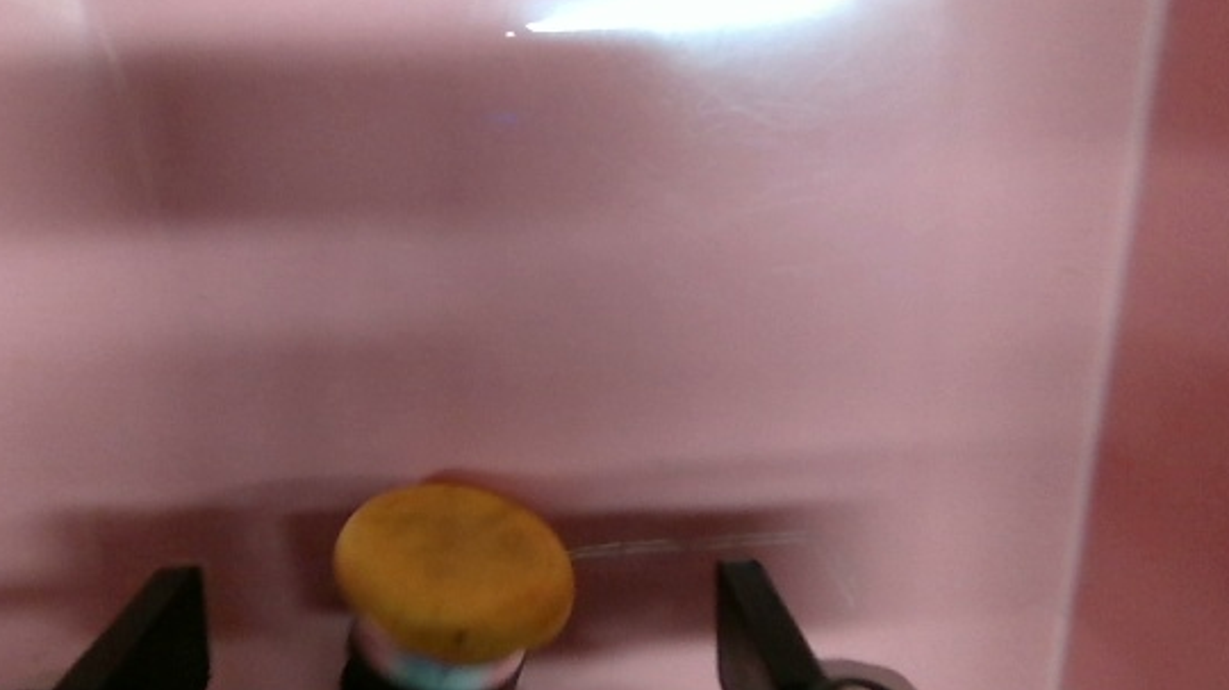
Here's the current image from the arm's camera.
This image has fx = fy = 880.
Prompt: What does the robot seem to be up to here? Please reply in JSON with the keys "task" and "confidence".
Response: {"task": "reaching for or handling an object between the gripper fingers", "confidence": "medium"}

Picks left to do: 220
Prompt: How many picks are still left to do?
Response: 220 picks

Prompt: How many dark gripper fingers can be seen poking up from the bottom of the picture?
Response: There are two dark gripper fingers.

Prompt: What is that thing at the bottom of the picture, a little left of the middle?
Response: An object with a rounded orange top

Prompt: Give your best guess for how wide the thing near column 456, row 575 is.
Response: To fit around the thing near column 456, row 575, the fingers should spread 0.042 metres.

